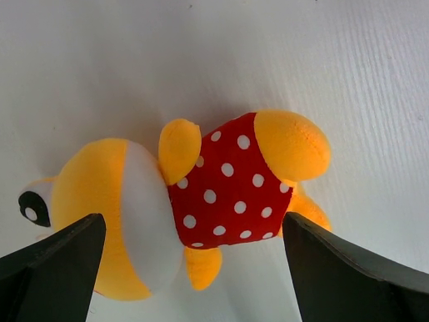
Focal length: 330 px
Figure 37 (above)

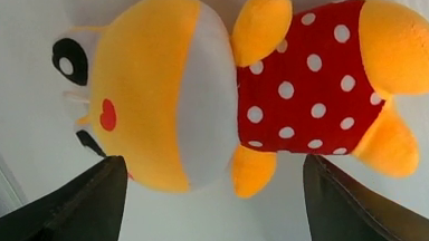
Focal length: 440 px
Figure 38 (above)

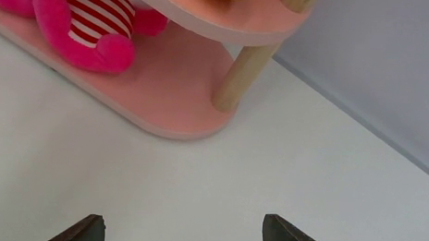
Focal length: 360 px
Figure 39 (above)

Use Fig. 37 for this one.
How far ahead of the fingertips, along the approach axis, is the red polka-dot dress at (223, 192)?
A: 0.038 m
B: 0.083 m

A

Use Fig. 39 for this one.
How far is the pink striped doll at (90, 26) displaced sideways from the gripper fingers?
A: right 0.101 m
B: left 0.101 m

B

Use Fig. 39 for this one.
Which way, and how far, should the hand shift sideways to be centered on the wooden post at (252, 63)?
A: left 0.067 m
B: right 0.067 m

B

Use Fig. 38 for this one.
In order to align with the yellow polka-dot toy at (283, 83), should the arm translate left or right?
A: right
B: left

A

